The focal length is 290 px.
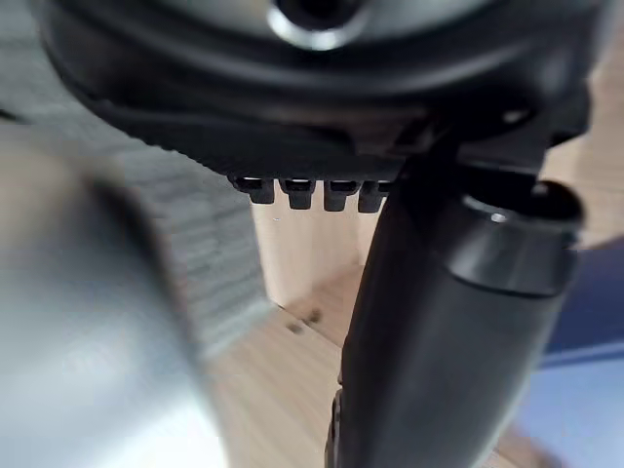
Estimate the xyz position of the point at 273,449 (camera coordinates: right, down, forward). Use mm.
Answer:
(-98, 382, 554)

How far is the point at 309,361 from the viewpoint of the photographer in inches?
27.41

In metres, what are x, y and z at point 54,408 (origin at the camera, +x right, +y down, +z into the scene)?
(-0.103, 0.060, 0.108)

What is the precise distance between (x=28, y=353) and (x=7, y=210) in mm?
84

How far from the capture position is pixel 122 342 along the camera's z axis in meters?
0.17

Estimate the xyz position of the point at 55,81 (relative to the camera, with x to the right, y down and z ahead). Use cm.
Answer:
(-43.9, -27.4, 46.2)

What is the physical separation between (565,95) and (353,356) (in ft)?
0.20

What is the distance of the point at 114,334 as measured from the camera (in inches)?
6.37

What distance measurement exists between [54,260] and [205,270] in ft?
2.05

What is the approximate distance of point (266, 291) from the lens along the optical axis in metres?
0.91

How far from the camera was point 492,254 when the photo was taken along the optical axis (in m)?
0.04

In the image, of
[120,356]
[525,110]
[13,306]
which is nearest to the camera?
[525,110]

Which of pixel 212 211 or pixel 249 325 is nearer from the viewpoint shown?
pixel 212 211

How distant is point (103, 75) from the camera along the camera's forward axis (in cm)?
4.3

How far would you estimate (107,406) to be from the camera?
0.430 feet

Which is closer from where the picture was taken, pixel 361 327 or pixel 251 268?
pixel 361 327

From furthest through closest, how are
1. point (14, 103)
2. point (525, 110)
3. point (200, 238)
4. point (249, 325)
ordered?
point (249, 325), point (200, 238), point (14, 103), point (525, 110)

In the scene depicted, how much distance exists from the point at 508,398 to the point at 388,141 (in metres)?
0.05

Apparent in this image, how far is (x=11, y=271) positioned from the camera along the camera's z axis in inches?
4.82

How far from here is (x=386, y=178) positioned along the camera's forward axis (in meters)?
0.07

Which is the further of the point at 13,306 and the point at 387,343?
the point at 13,306

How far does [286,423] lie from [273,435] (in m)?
0.03

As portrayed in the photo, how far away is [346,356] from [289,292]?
0.84m
